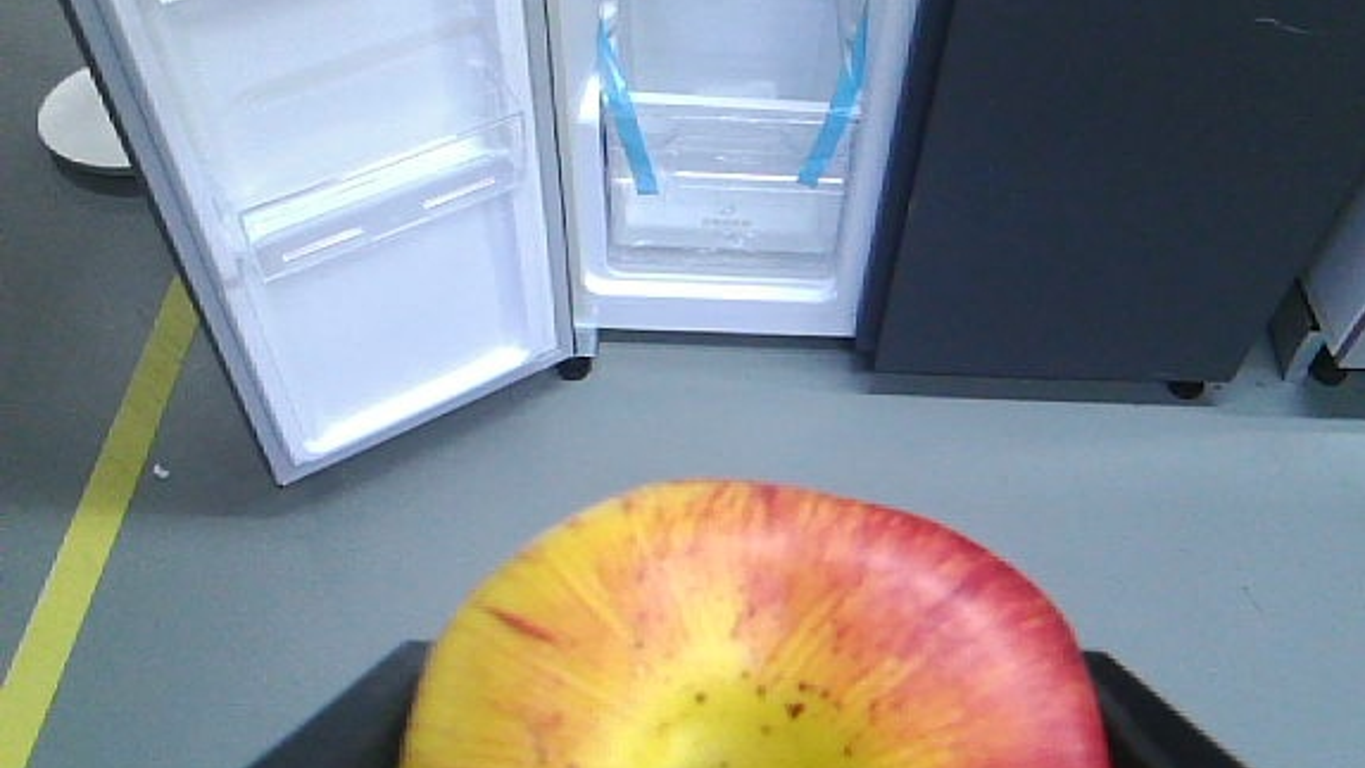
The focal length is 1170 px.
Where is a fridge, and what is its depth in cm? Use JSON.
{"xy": [441, 141], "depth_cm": 111.2}
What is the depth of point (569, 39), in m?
1.193
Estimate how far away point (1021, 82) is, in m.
1.159
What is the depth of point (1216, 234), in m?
1.320
